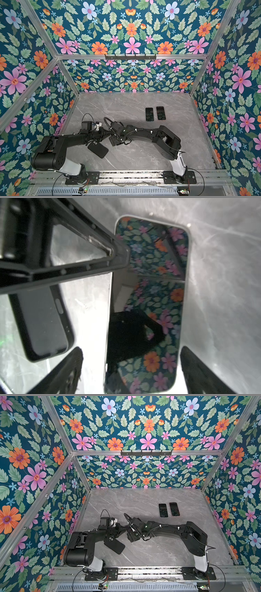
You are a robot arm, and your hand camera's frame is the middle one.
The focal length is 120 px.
In the wrist camera image, the vertical offset of the phone at (x=154, y=296) from the gripper's pointing line is 2.3 centimeters up.
Measured along the approach axis, the fingertips are short of the phone at (x=154, y=296) by 4.3 centimeters.
Centering the tool tip on the phone at (x=154, y=296) calls for a sideways translation of 2.7 centimeters to the right.
